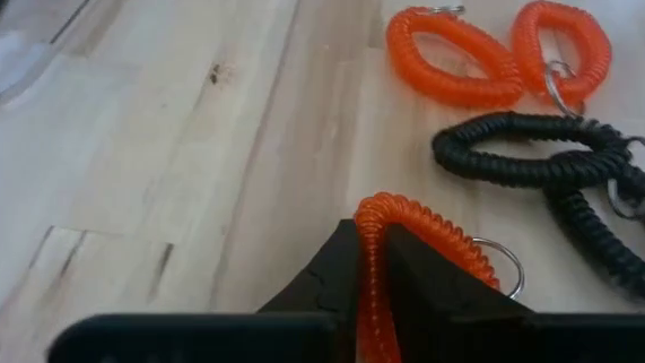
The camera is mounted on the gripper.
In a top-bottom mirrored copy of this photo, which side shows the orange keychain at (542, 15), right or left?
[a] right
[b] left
a
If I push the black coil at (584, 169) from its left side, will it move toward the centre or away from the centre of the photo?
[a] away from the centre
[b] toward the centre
a
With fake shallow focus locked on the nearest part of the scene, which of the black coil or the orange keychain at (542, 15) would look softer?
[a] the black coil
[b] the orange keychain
b
